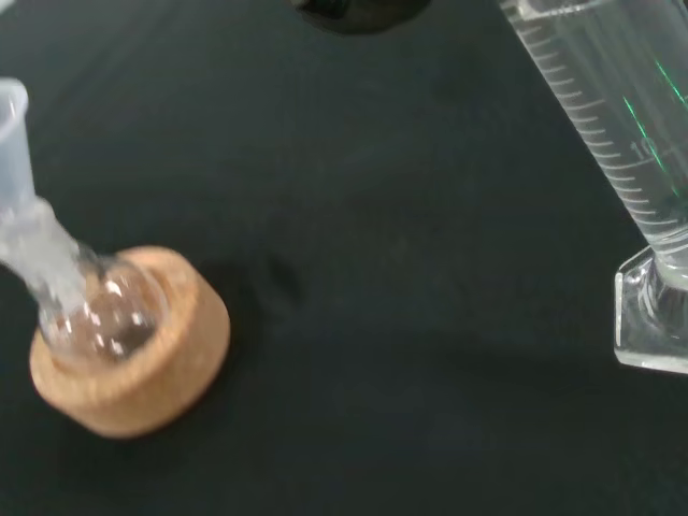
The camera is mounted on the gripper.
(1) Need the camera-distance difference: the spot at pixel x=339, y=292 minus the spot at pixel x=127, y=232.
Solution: -77 millimeters
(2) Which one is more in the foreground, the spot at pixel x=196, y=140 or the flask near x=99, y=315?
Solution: the flask near x=99, y=315
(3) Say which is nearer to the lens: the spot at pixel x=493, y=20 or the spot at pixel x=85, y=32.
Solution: the spot at pixel x=493, y=20
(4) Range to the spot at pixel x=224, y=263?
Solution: 323 millimeters
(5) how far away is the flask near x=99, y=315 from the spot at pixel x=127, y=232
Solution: 110 millimeters
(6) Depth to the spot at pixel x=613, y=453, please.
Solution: 210 millimeters
